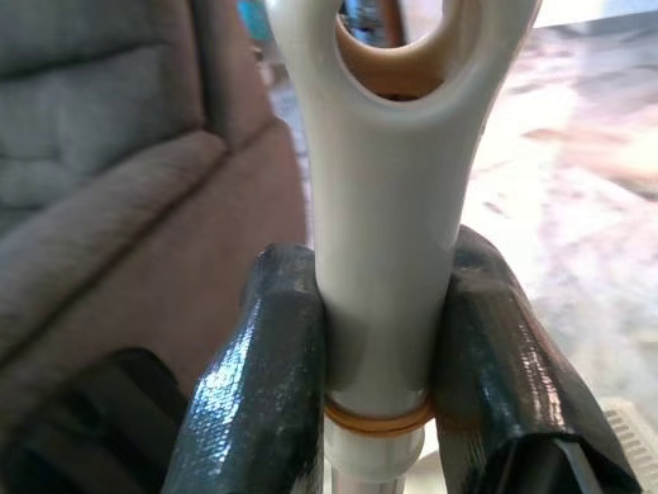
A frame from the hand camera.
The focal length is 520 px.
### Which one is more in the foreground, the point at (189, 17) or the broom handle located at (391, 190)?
The broom handle located at (391, 190).

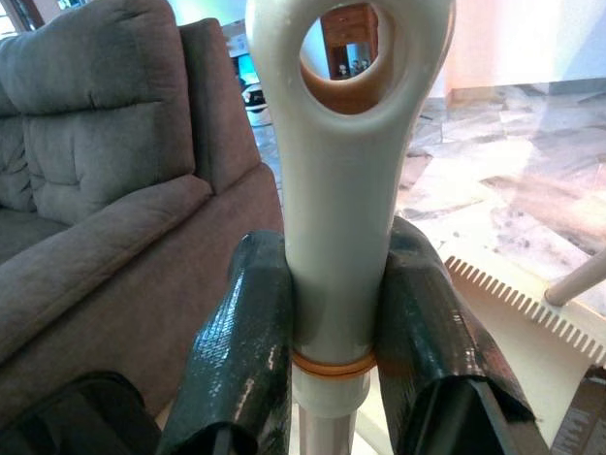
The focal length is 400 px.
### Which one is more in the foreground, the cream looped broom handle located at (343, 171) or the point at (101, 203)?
The cream looped broom handle located at (343, 171).

